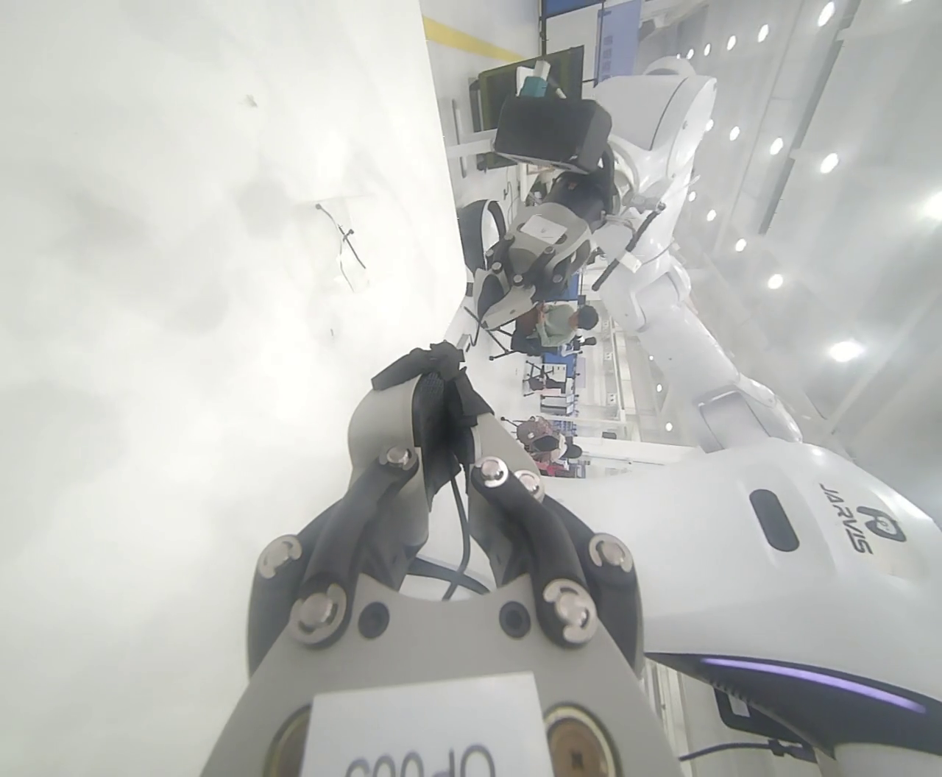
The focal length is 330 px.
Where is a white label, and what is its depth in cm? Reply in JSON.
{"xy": [479, 727], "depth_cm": 4.9}
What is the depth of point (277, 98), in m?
0.300
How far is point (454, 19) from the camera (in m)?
2.337
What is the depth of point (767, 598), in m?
0.317
